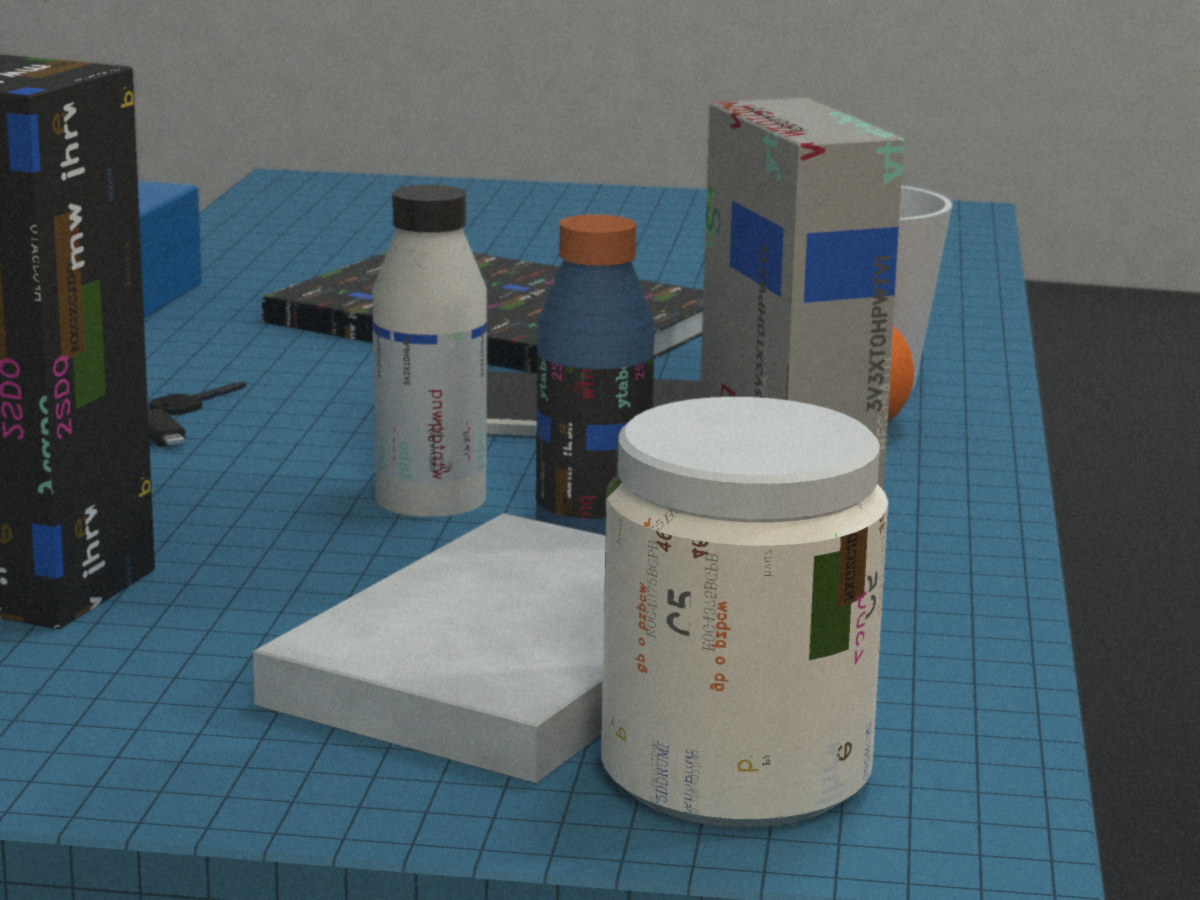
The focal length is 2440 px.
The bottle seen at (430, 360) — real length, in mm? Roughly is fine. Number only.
136

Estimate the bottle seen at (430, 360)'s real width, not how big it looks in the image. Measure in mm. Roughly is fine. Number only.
46

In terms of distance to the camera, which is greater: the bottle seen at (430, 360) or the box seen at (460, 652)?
bottle

